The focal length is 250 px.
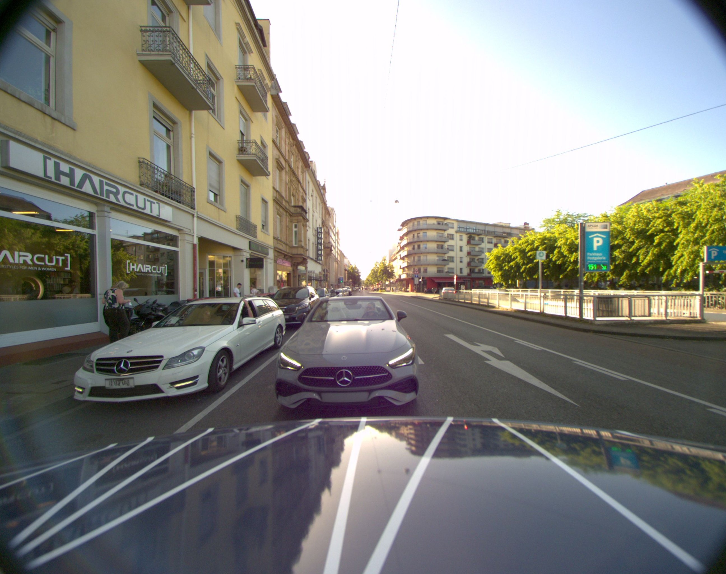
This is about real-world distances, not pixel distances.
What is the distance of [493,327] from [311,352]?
9.17 m

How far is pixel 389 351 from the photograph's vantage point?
10.7ft

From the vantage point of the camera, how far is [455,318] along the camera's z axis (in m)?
12.9

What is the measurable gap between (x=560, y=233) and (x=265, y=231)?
28651mm

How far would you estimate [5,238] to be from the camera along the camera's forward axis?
853 centimetres

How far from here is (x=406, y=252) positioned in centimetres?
6354

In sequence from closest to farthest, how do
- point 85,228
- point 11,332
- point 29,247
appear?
1. point 11,332
2. point 85,228
3. point 29,247

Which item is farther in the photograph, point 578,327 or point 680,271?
point 680,271

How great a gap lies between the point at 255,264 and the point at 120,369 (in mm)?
12072

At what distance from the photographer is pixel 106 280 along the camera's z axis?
6.70 m

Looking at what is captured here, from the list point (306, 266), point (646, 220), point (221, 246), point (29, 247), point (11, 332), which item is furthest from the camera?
point (306, 266)

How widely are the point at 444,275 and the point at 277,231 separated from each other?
157 feet

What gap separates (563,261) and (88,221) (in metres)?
32.6

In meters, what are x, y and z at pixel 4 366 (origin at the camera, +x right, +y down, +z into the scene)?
(-6.71, 1.43, 4.75)

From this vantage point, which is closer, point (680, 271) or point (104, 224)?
point (104, 224)

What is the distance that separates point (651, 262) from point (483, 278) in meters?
52.6

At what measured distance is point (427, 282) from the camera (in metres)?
61.5

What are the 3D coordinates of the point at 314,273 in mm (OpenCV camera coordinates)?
(-6078, -1950, 31130)

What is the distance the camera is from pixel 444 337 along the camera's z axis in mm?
8217

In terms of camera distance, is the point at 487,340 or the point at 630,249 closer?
the point at 487,340

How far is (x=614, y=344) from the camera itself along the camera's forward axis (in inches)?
292

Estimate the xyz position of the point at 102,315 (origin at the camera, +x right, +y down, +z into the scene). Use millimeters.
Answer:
(-6187, 608, 6031)

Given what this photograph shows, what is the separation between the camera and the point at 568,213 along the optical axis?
4432cm
